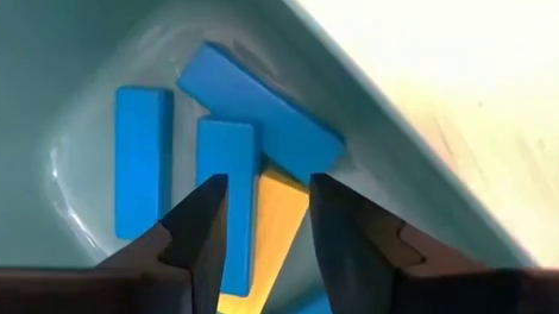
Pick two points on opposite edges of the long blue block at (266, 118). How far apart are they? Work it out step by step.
Real span ~ 7.4 cm
Opposite edges: (190, 62), (330, 165)
Span in pixels = sqrt((330 - 190)**2 + (165 - 62)**2) = 174 px
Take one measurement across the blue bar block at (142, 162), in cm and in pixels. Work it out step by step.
Real span ~ 2.6 cm
Opposite edges: (115, 162), (170, 164)
Span in pixels = sqrt((170 - 115)**2 + (164 - 162)**2) = 55 px
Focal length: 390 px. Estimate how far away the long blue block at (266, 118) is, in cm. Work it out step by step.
Distance from the camera = focal length * real span / span in pixels = 390 * 7.4 / 174 = 16.6 cm
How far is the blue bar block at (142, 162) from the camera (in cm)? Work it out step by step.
Distance from the camera = focal length * real span / span in pixels = 390 * 2.6 / 55 = 18.4 cm
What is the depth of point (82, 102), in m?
0.200
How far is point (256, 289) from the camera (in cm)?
17.7
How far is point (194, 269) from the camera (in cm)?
6.1
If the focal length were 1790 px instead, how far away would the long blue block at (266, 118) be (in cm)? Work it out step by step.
Distance from the camera = focal length * real span / span in pixels = 1790 * 7.4 / 174 = 76.1 cm
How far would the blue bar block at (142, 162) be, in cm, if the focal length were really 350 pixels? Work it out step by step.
Distance from the camera = focal length * real span / span in pixels = 350 * 2.6 / 55 = 16.5 cm
